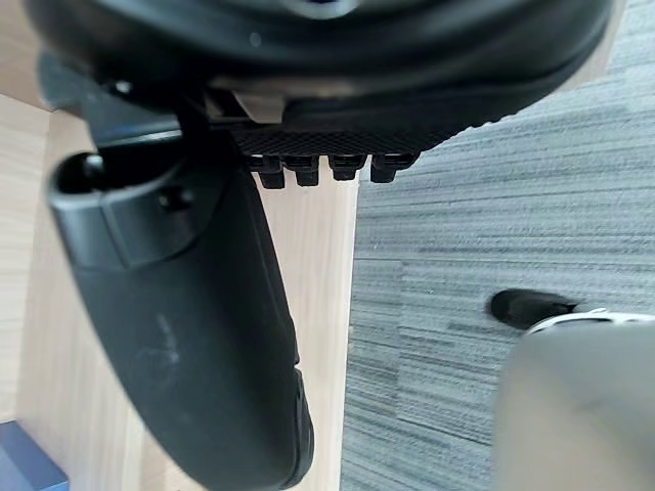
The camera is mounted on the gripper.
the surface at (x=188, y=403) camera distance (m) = 0.062
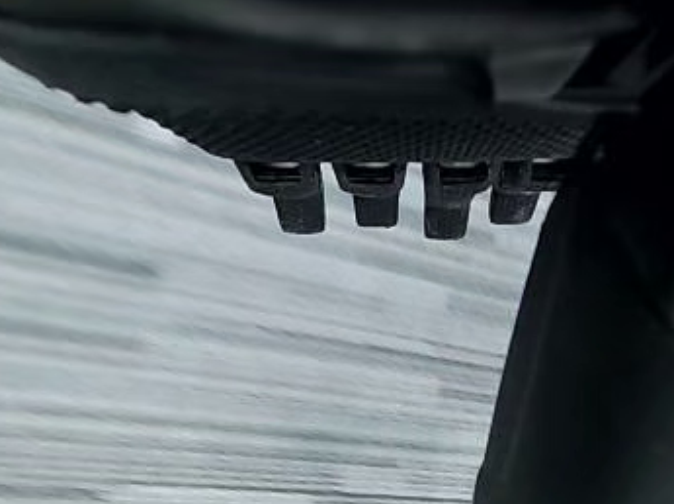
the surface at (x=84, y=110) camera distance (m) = 0.566
